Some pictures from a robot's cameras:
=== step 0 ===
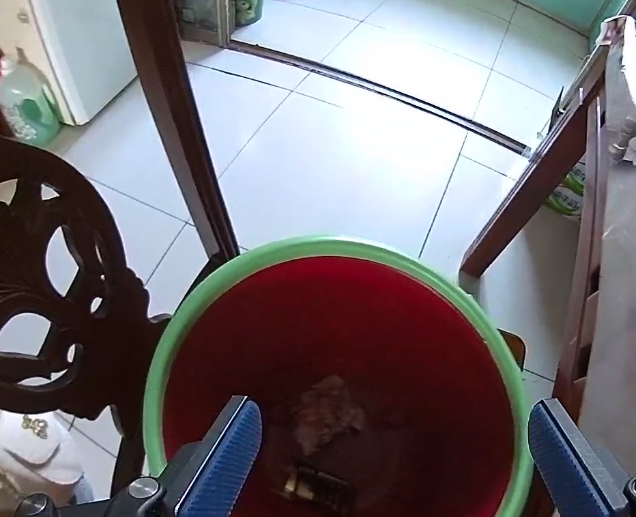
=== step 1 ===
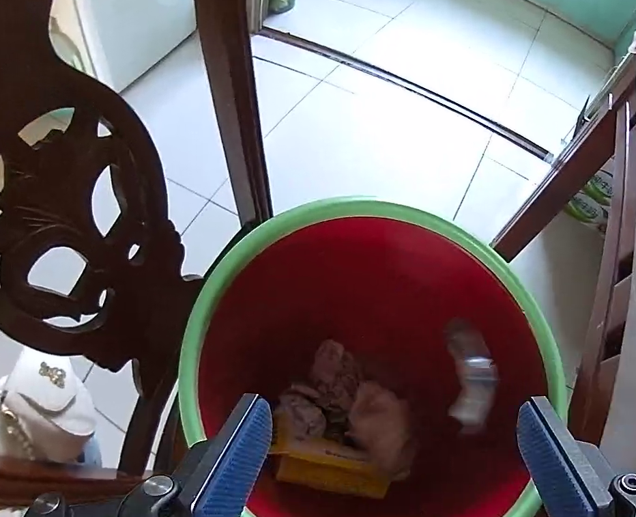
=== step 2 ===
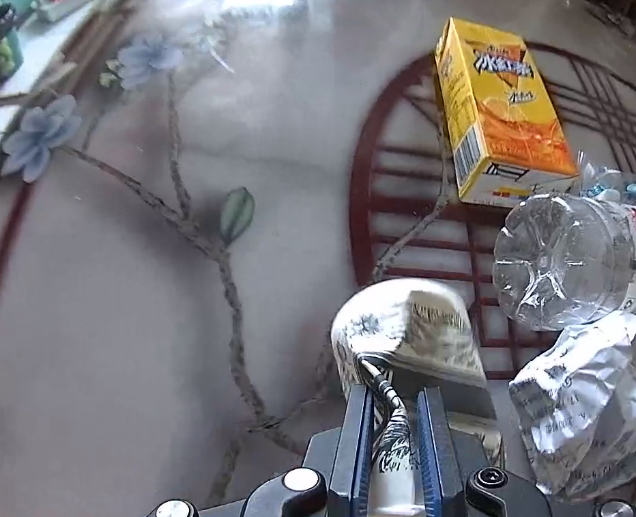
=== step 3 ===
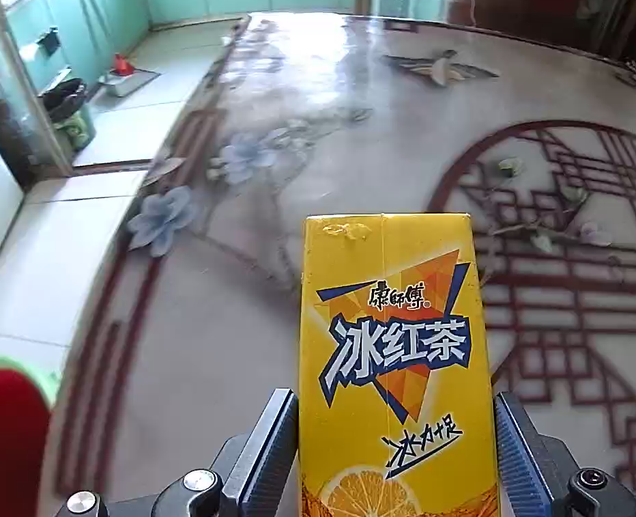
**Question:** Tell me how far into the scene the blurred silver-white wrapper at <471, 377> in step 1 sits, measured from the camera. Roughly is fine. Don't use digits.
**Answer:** Thirty centimetres

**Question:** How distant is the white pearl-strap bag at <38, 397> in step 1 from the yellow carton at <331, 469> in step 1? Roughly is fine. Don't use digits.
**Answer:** Twenty-seven centimetres

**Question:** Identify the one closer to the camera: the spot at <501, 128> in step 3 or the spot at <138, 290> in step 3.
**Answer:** The spot at <138, 290> in step 3

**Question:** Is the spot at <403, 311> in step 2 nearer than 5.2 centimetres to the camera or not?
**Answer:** No

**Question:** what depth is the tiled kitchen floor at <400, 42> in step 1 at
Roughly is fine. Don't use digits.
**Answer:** One hundred forty-nine centimetres

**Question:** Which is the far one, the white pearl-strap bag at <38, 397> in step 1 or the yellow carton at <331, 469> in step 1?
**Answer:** The yellow carton

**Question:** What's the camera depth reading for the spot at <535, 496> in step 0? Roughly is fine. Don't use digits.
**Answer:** Twenty centimetres

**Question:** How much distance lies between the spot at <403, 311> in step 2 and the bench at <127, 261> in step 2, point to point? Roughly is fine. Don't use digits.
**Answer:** Thirteen centimetres

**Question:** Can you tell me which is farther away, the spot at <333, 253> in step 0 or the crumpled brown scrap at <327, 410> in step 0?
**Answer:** The crumpled brown scrap at <327, 410> in step 0

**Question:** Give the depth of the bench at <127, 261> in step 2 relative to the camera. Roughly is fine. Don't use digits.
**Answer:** Eighteen centimetres

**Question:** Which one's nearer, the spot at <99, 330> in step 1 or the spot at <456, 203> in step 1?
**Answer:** The spot at <99, 330> in step 1

